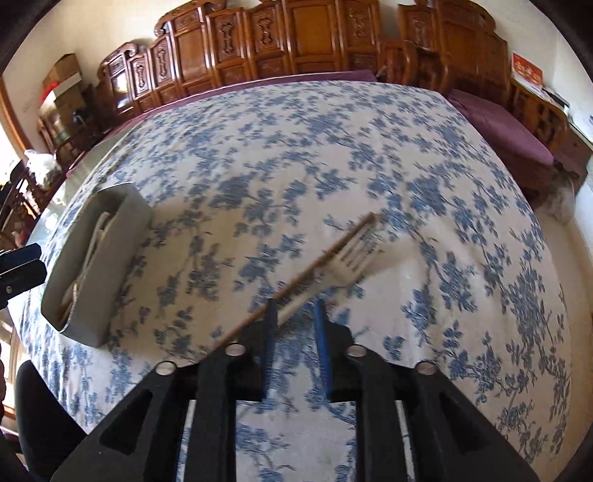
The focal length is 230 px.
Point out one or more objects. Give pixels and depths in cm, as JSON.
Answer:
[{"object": "fork", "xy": [349, 264], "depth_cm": 19.0}]

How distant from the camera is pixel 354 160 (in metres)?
0.274

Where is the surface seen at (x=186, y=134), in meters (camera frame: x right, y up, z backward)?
(-0.235, 0.231, -0.412)

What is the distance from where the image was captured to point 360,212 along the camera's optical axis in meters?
0.223

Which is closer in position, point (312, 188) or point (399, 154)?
point (312, 188)

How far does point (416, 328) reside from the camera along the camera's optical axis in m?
0.150

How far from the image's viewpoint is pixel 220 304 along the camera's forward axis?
0.184 metres

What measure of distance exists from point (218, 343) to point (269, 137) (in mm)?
300

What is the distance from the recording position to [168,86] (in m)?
1.057

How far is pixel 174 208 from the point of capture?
268mm

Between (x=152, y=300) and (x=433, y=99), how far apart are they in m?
0.676

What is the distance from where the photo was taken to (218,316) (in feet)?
0.582

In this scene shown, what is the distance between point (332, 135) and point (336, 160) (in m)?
0.068

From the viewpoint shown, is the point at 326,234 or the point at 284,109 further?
the point at 284,109

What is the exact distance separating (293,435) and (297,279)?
12.5cm

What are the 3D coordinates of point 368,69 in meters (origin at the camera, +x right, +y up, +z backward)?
(0.366, 0.884, -0.889)

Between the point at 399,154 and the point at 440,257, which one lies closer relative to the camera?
the point at 440,257

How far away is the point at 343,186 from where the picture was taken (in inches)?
9.75
